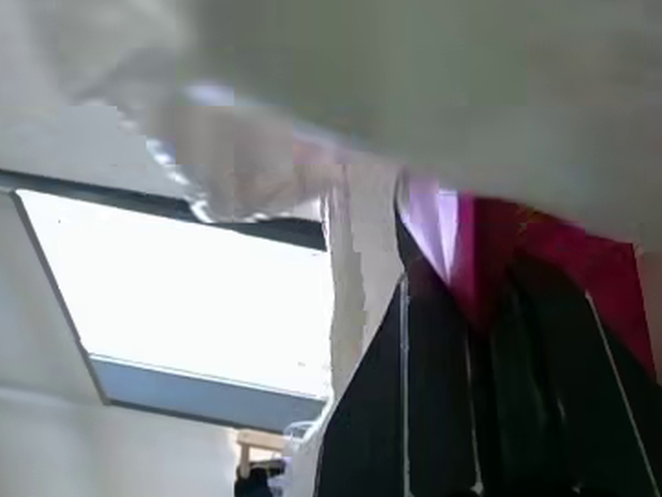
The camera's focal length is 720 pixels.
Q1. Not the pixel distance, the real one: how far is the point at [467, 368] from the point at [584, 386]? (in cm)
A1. approximately 1.1 cm

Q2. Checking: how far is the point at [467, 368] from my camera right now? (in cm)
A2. approximately 6.7 cm

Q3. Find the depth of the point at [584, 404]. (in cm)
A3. approximately 6.3 cm

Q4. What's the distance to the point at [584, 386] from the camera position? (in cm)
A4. approximately 6.4 cm

